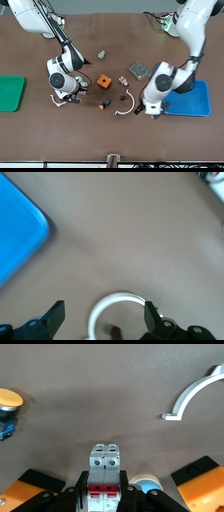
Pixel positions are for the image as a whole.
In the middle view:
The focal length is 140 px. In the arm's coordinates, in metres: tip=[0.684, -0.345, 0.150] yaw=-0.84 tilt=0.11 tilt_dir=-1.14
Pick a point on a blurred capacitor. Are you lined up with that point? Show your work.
Blurred capacitor: pixel (115, 332)
Going straight down, the gripper lands at: (101, 276)
Offset right in the picture ≈ 0.030 m
Offset up in the picture ≈ -0.142 m
Picture right, in the arm's axes = (cos(yaw), sin(yaw)) = (cos(-0.84), sin(-0.84)) = (0.667, -0.745)
Picture up, in the arm's axes = (-sin(yaw), cos(yaw)) = (0.745, 0.667)
Move = offset right × picture right + offset up × picture up = 0.030 × (0.667, -0.745) + (-0.142) × (0.745, 0.667) = (-0.086, -0.117) m
Goal = tip + move = (0.684, -0.345) + (-0.086, -0.117) = (0.598, -0.462) m
Distance to move = √((-0.086)² + (-0.117)²) = 0.145 m
Lined up (within 0.02 m)? 0.145 ≥ 0.02, so no
